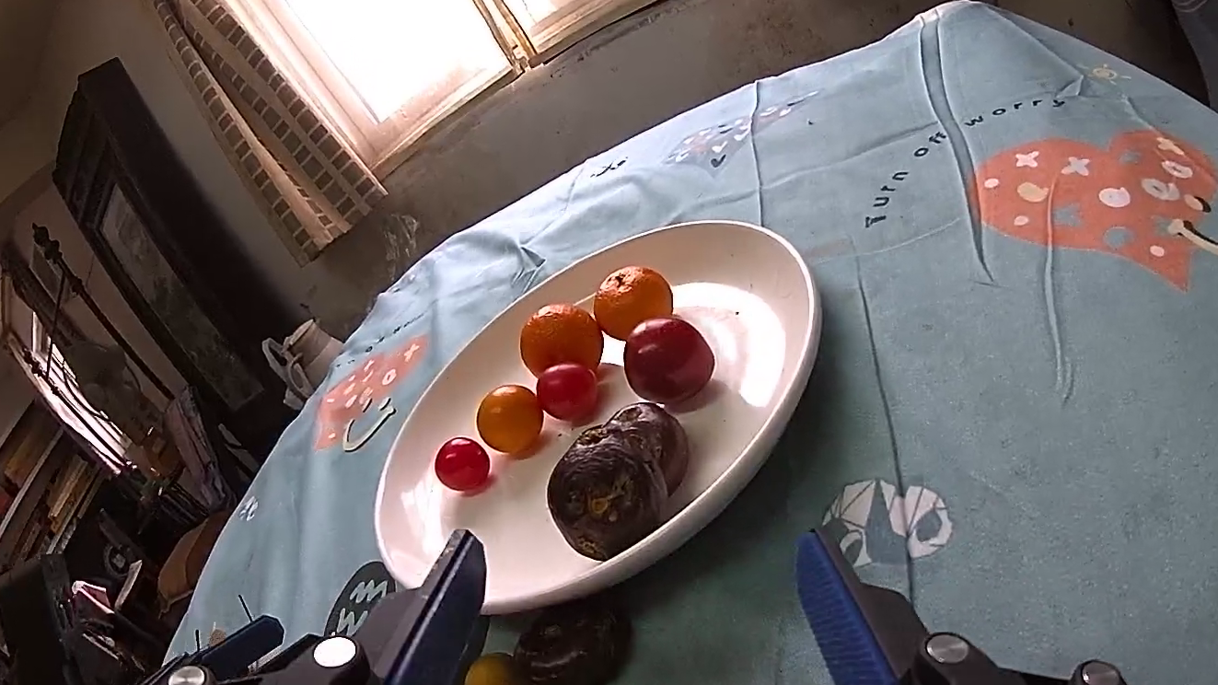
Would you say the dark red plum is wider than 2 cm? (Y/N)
Y
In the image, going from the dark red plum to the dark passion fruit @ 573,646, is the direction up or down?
down
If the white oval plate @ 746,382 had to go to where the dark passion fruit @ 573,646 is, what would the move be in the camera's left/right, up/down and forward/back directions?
left by 7.0 cm; down by 9.3 cm; back by 6.7 cm
